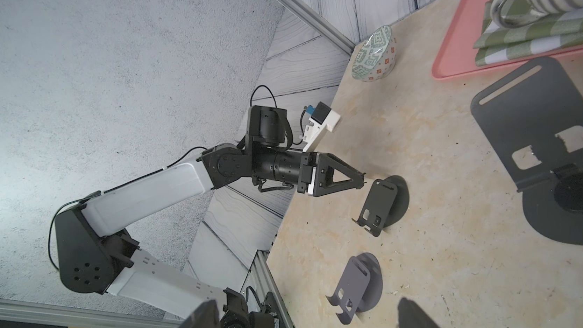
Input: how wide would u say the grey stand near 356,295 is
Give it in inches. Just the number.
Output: 2.7
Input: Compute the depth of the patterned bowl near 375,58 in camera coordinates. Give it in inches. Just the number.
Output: 19.3
